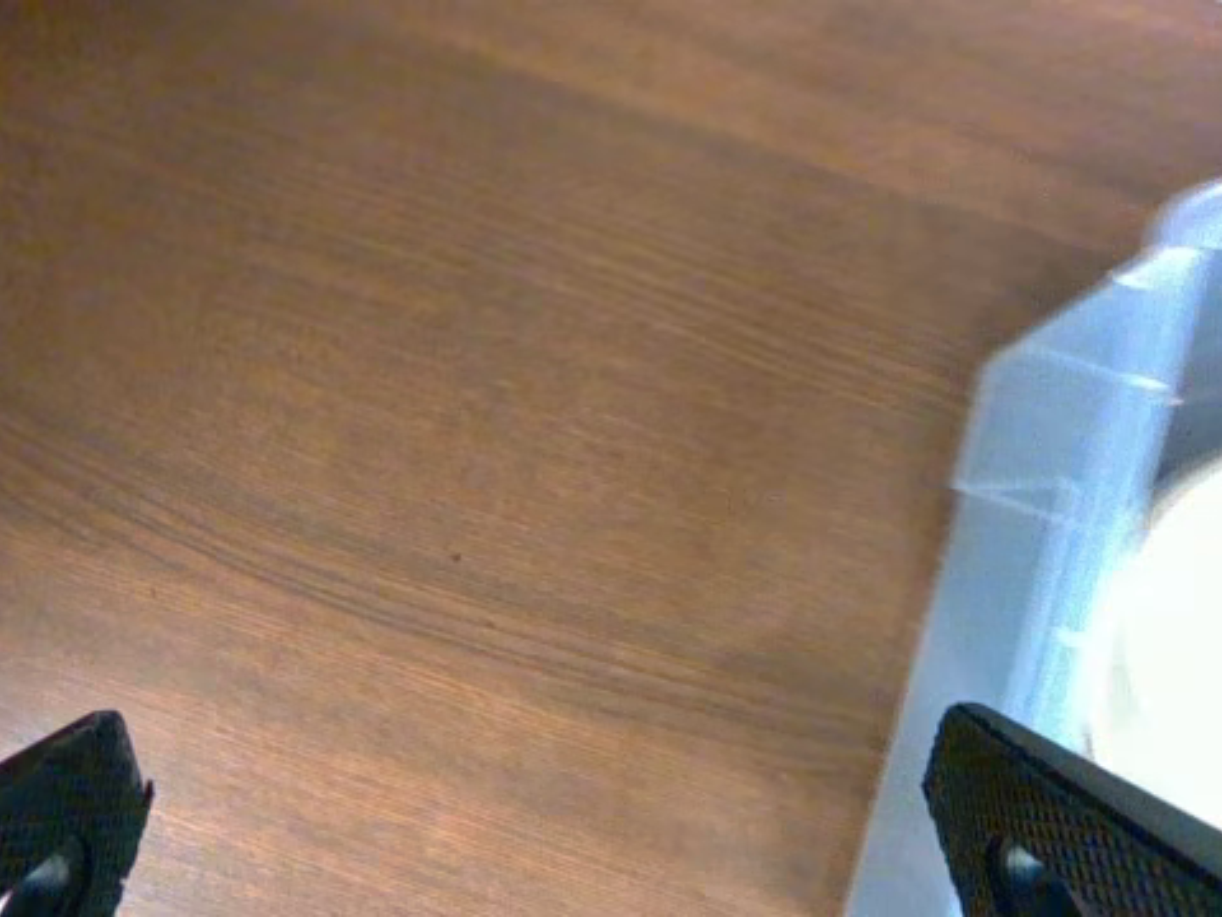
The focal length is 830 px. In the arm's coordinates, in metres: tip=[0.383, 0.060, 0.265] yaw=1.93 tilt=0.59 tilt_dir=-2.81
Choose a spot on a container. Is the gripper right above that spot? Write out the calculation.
Container: at (1070, 454)
Going straight down, the gripper lands at: (531, 620)
Gap right in the picture ≈ 0.175 m
Gap up in the picture ≈ 0.060 m
Picture right, in the arm's axes = (cos(yaw), sin(yaw)) = (cos(1.93), sin(1.93)) = (-0.352, 0.936)
Picture up, in the arm's axes = (-sin(yaw), cos(yaw)) = (-0.936, -0.352)
Move = gap right × picture right + gap up × picture up = 0.175 × (-0.352, 0.936) + 0.060 × (-0.936, -0.352) = (-0.118, 0.143) m
Goal = tip + move = (0.383, 0.060) + (-0.118, 0.143) = (0.265, 0.203) m
Distance to move = √((-0.118)² + 0.143²) = 0.185 m
Lined up (within 0.02 m)? 0.185 ≥ 0.02, so no
